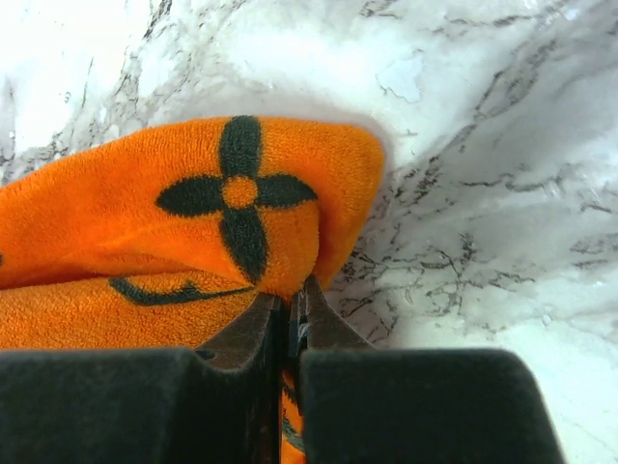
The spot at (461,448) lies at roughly three centimetres from the camera.
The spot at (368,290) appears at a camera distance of sixteen centimetres.
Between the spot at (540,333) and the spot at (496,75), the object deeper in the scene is the spot at (540,333).
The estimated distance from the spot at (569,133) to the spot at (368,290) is nine centimetres.
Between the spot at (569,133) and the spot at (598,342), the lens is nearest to the spot at (569,133).
